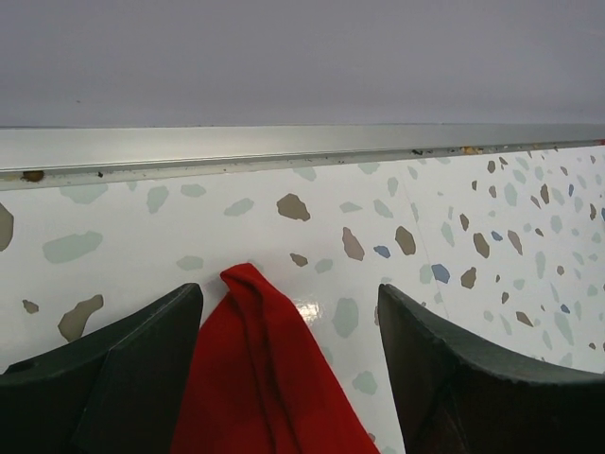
How far from the camera would you say point <489, 229> is? Tell me briefly. -> Maybe 10.7 in.
For this image, determine the depth of point <588, 307>. Tell me briefly. -> About 11.9 in.
Tell me: point <119, 270> or the metal rail at pixel <284, 151>, which is nearer the camera? Answer in a sentence. -> Point <119, 270> is in front.
What's the camera depth reading for point <499, 209>? Tell me briefly. -> Depth: 11.2 in.
Is point <302, 85> less than 10 in from the camera? (yes/no) -> Yes
What's the as-the-crow-flies distance from point <73, 139> to the metal rail at pixel <284, 151>? Answer in a sentence. -> I'd say 4.1 in.
Estimate the camera's range to point <123, 117>. Tell me briefly. -> Looks like 6.9 in.
Depth to point <73, 139>, please. Answer in a sentence. -> It's about 6.5 in away.
